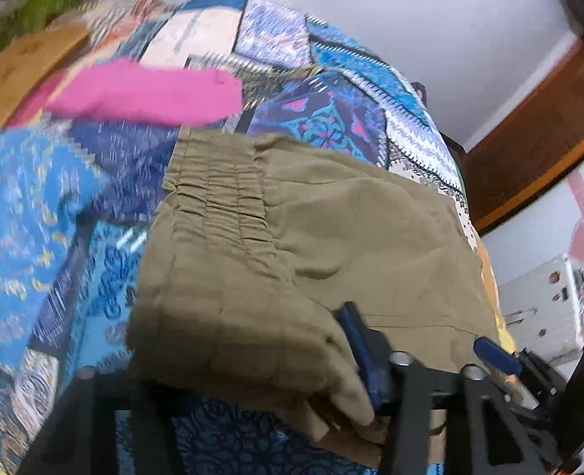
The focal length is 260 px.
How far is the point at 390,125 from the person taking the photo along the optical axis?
0.38 metres

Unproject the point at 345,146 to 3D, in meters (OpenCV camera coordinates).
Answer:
(0.068, -0.114, 0.310)

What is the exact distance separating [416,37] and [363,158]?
62.28 inches

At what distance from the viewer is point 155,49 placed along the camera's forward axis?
33.9cm

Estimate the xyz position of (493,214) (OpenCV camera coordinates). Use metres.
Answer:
(1.116, -0.132, 1.123)

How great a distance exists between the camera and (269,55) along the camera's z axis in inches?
17.08

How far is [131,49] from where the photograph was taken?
325mm

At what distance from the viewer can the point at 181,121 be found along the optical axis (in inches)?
9.50

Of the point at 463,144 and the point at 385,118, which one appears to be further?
the point at 463,144

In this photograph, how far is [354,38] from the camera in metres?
1.20

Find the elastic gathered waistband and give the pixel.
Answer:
(228,198)

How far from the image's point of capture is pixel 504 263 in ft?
3.47

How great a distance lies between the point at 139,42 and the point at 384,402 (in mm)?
602

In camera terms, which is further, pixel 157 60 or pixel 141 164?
pixel 157 60

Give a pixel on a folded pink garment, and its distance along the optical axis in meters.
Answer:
[152, 93], 0.245 meters

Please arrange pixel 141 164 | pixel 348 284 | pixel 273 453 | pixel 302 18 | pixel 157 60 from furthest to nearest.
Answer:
pixel 302 18 > pixel 157 60 > pixel 141 164 > pixel 348 284 > pixel 273 453

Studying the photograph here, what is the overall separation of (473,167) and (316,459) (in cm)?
249.2

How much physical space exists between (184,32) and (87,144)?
0.38m

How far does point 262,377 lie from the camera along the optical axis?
0.204ft
